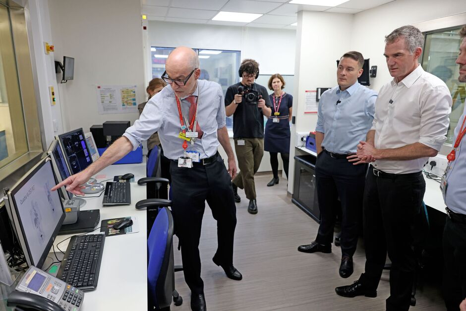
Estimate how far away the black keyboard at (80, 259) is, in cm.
136.9
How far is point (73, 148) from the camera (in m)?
2.31
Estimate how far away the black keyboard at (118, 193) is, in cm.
221.3
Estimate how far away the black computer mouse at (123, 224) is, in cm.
173.3
